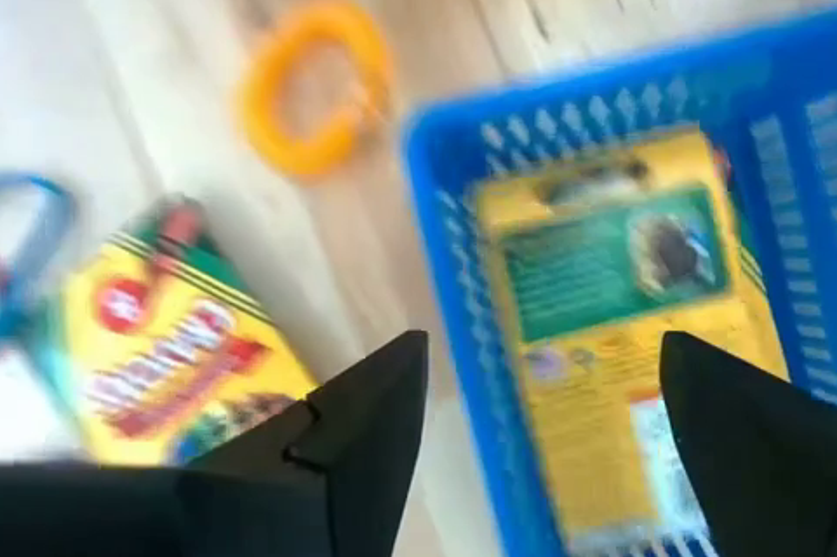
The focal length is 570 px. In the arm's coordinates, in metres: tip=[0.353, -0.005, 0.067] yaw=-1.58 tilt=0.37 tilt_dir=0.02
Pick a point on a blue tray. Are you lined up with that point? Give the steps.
Blue tray: at (787, 87)
Spot straight below the gripper: (529, 323)
Gap right in the image ≈ 0.066 m
Gap up in the image ≈ 0.064 m
Image right, in the arm's axes = (cos(yaw), sin(yaw)) = (cos(-1.58), sin(-1.58)) = (-0.009, -1.000)
Image up, in the arm's axes = (-sin(yaw), cos(yaw)) = (1.000, -0.009)
Move = gap right × image right + gap up × image up = 0.066 × (-0.009, -1.000) + 0.064 × (1.000, -0.009) = (0.063, -0.067) m
Goal = tip + move = (0.353, -0.005) + (0.063, -0.067) = (0.416, -0.072) m
Distance to move = √(0.063² + (-0.067)²) = 0.092 m
Lined up (within 0.02 m)? 0.092 ≥ 0.02, so no
